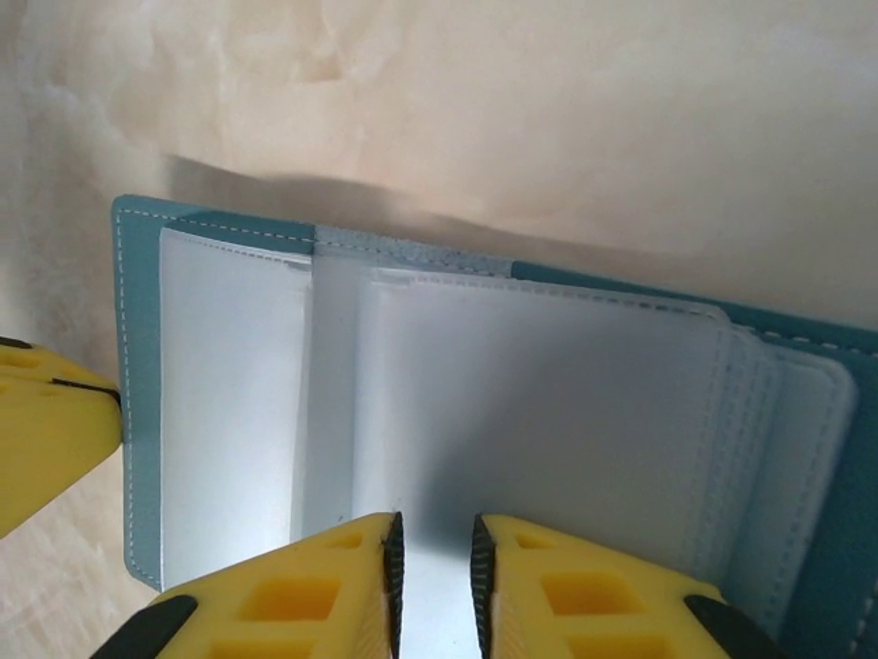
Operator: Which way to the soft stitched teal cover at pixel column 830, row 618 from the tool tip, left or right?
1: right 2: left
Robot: 1
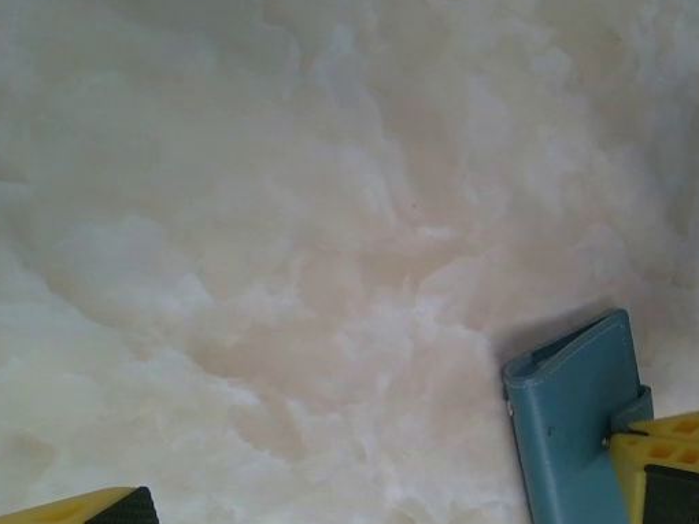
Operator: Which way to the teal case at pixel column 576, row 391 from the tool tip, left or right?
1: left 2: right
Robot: 2
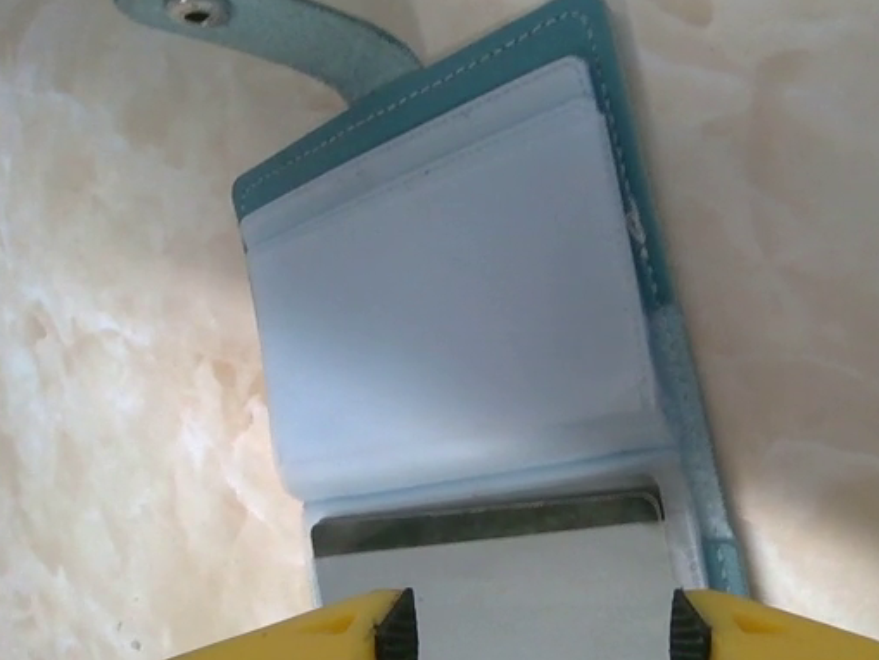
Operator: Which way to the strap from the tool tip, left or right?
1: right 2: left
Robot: 2
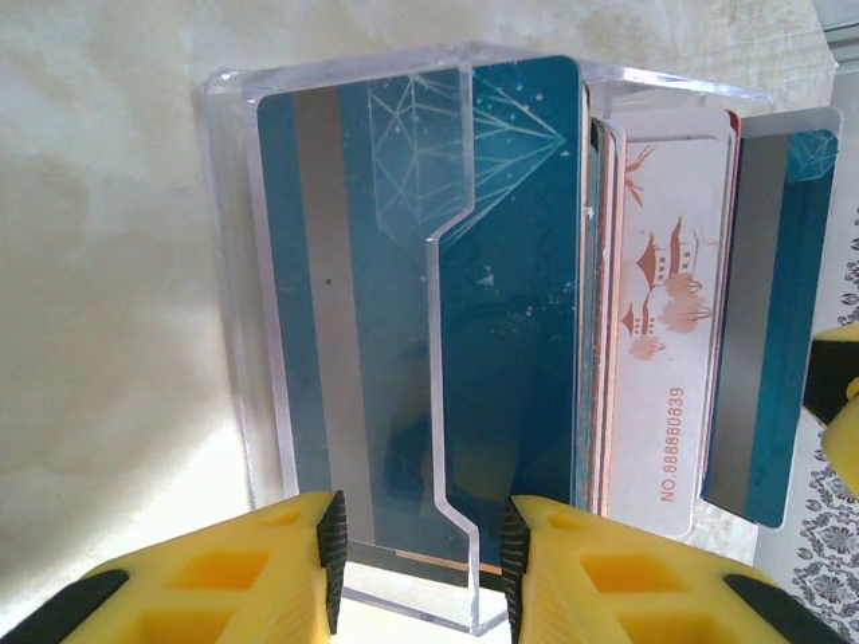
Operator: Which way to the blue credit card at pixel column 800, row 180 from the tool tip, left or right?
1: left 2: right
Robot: 2
